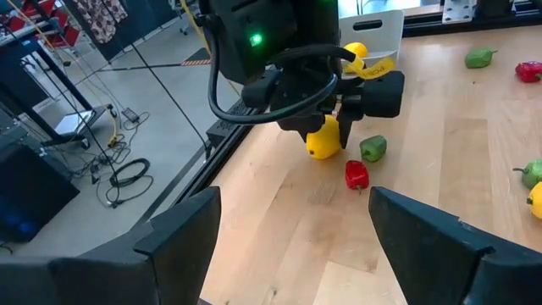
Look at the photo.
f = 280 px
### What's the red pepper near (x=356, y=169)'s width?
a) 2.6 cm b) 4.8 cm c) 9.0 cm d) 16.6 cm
a)

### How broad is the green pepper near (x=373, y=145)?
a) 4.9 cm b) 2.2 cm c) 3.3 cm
c)

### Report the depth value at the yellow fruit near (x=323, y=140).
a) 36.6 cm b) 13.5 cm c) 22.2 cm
a)

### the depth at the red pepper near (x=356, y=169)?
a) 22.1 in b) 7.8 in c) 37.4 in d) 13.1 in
d)

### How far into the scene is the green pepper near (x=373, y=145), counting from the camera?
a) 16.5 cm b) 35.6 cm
b)

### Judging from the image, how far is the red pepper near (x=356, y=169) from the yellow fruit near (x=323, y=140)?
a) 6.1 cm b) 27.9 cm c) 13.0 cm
a)

